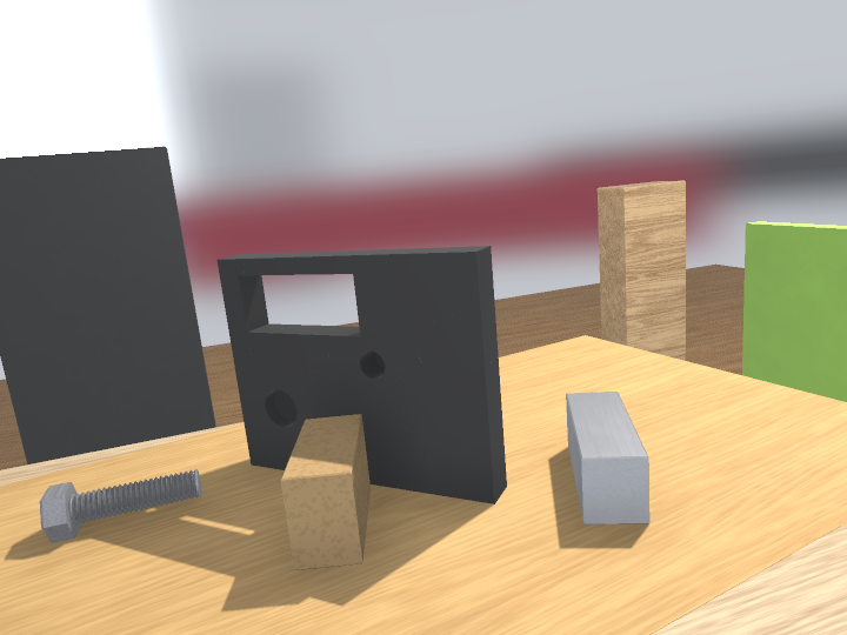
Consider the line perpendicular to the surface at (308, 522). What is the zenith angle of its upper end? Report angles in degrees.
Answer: 90
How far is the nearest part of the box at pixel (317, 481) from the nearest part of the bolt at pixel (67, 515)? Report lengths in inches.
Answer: 3.0
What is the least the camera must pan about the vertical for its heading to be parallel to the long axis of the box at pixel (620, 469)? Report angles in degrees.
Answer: 9
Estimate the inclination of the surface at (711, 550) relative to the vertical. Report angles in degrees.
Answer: 90
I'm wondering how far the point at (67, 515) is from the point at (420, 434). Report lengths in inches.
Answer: 8.9
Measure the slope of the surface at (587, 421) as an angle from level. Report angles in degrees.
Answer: 0
